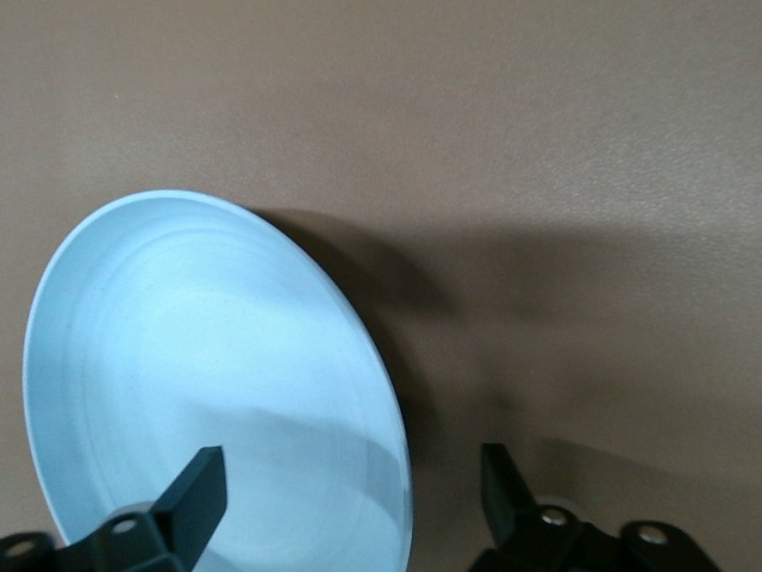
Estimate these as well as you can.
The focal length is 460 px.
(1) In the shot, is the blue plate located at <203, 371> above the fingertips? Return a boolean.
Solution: true
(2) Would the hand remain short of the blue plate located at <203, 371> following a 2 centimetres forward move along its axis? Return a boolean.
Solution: true
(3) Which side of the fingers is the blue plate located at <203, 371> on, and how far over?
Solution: left 6.9 centimetres
